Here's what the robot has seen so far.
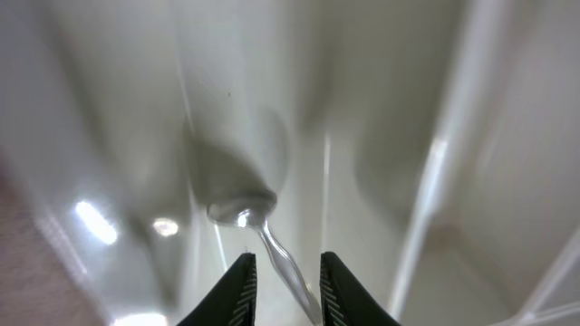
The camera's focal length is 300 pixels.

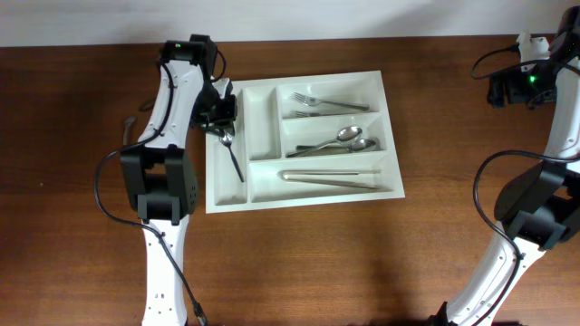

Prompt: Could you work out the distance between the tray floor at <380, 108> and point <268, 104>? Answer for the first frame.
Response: 4.6 centimeters

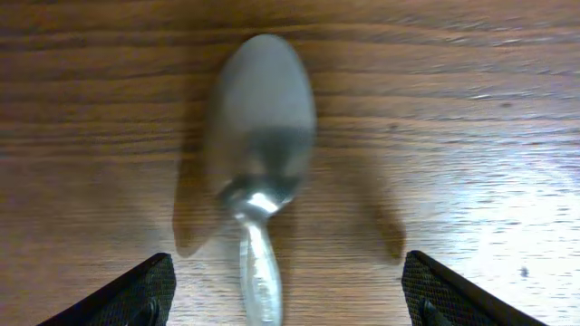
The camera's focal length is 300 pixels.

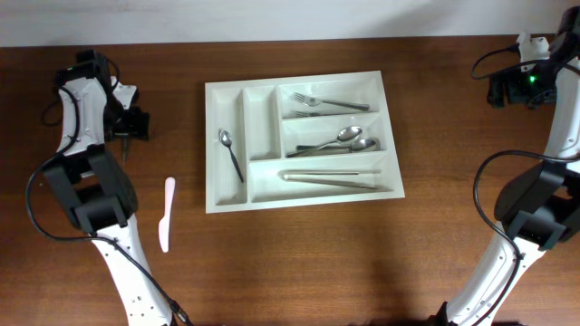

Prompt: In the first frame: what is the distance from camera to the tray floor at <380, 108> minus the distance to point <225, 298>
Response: 5.4 centimeters

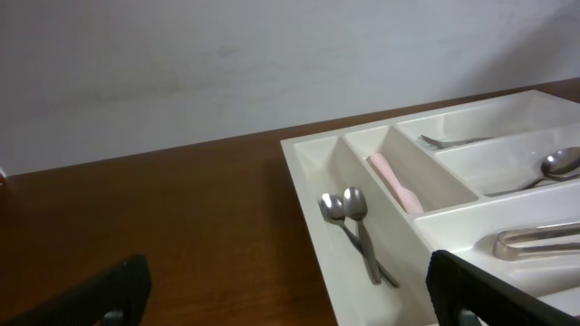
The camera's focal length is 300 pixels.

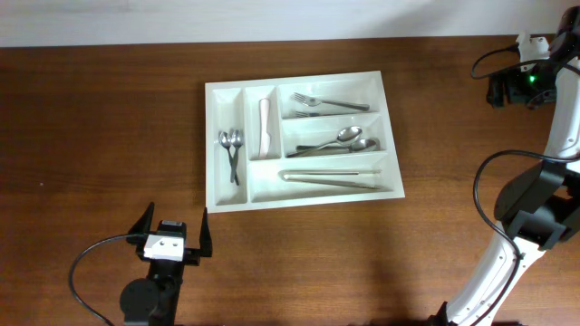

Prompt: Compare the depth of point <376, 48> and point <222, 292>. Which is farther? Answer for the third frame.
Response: point <222, 292>

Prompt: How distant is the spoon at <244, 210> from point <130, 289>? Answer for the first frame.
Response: 7.1 centimeters

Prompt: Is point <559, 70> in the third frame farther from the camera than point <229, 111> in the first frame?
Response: no

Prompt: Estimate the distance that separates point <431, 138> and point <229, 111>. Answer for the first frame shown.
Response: 9.0 centimeters

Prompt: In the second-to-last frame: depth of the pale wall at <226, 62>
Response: 55.5 centimeters

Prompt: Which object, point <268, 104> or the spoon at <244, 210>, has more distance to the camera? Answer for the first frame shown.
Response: the spoon at <244, 210>

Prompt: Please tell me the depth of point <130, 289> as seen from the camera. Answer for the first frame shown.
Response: 14.2 centimeters

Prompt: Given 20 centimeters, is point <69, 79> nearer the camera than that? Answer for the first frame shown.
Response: yes

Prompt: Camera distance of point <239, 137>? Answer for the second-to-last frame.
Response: 62.0 centimeters

